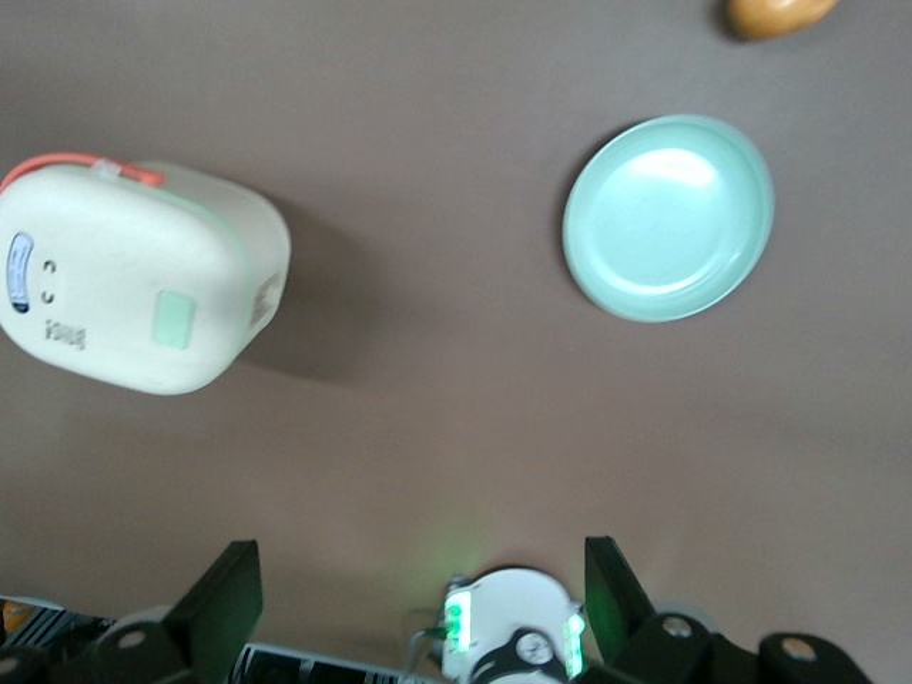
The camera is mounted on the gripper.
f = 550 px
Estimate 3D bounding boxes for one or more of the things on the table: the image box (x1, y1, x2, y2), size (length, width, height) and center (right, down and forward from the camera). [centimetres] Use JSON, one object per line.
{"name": "light blue plate", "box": [563, 115, 774, 322], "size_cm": [20.1, 19.2, 2.1], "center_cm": [20.9, -11.9, 54.7]}

